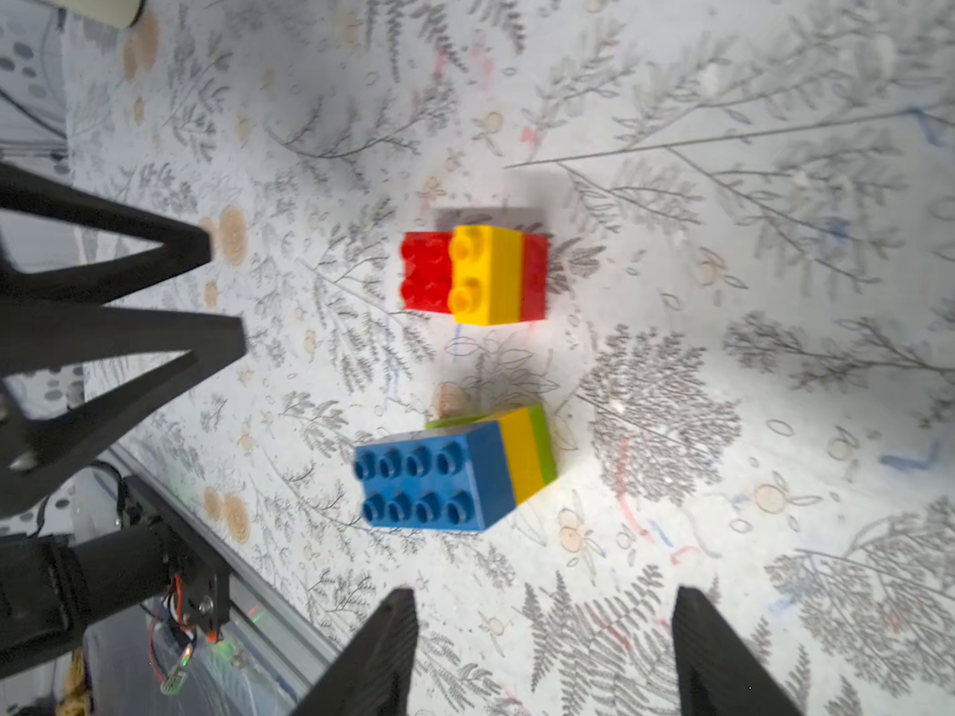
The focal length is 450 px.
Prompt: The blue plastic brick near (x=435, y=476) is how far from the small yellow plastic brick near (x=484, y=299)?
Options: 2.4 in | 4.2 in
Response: 2.4 in

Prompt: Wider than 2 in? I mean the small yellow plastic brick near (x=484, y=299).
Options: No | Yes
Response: No

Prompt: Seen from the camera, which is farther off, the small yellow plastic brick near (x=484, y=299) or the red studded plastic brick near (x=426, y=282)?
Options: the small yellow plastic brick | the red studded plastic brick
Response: the red studded plastic brick

